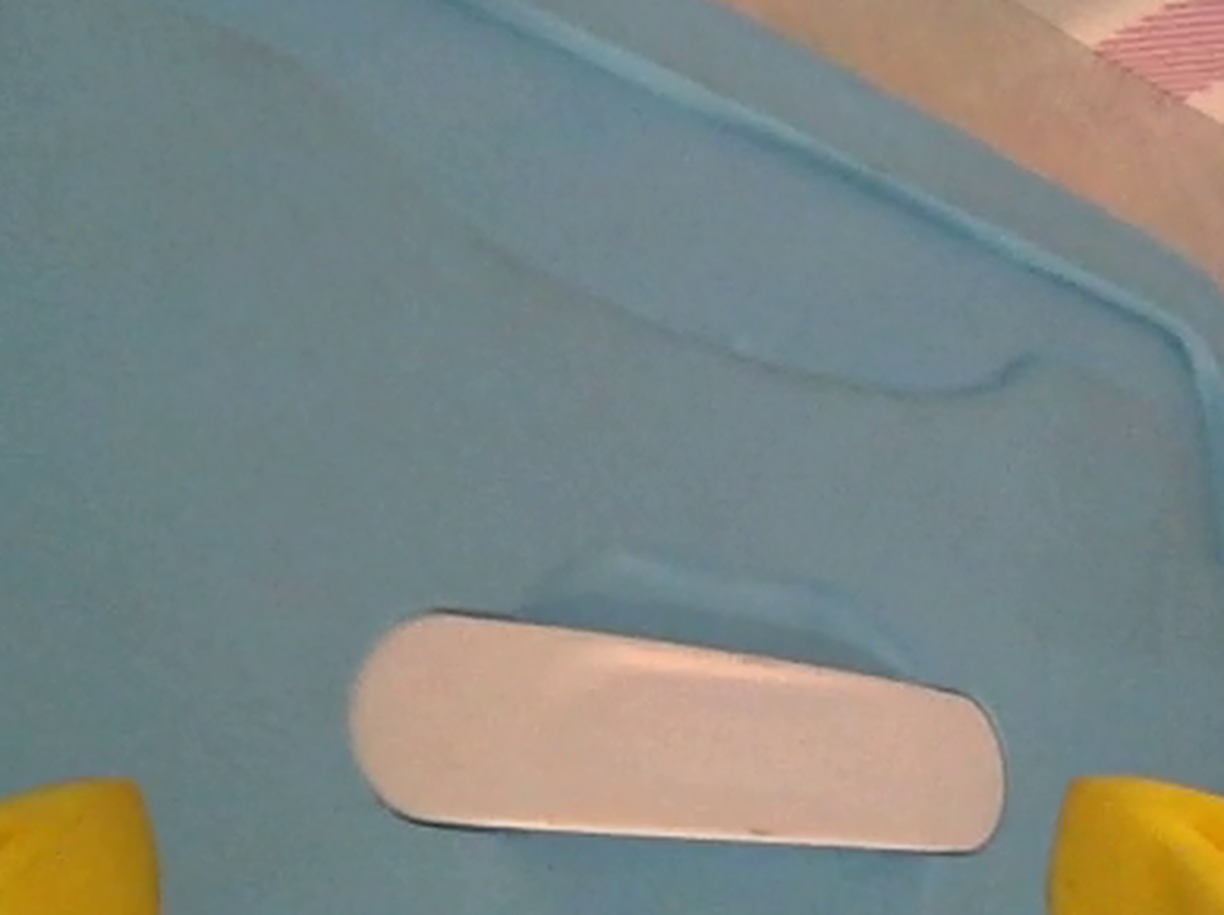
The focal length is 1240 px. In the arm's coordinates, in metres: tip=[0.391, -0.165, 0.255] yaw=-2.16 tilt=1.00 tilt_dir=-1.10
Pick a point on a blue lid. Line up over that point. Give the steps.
Blue lid: at (193, 249)
Where the gripper would land: (302, 852)
Offset right in the image ≈ -0.020 m
Offset up in the image ≈ 0.066 m
Image right, in the arm's axes = (cos(yaw), sin(yaw)) = (cos(-2.16), sin(-2.16)) = (-0.556, -0.831)
Image up, in the arm's axes = (-sin(yaw), cos(yaw)) = (0.831, -0.556)
Move = offset right * image right + offset up * image up = -0.020 * (-0.556, -0.831) + 0.066 * (0.831, -0.556) = (0.066, -0.020) m
New position = tip + move = (0.391, -0.165) + (0.066, -0.020) = (0.457, -0.185) m
Length of the move = sqrt(0.066^2 + (-0.020)^2) = 0.069 m
Already lined up (within 0.02 m)? 0.069 >= 0.02, so no
